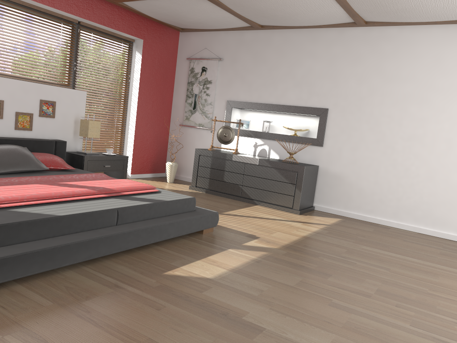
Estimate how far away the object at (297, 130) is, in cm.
564.4
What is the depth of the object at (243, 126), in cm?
608.3
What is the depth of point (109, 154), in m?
5.187
